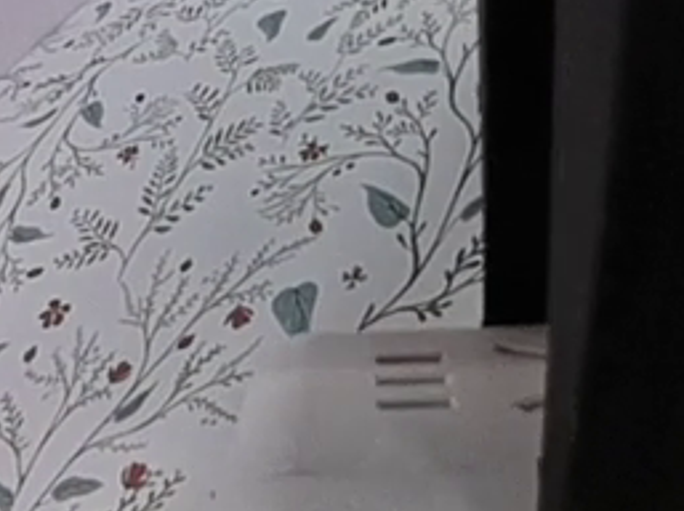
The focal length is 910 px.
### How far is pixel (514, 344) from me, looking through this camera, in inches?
Somewhere near 4.3 inches.

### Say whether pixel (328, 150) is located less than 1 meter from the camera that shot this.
yep

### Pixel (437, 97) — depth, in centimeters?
42.0 centimeters or so.

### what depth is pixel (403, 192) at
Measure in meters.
Somewhere near 0.384 meters.

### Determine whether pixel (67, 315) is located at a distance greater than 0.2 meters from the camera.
yep

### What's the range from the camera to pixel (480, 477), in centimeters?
7.8 centimeters or so.

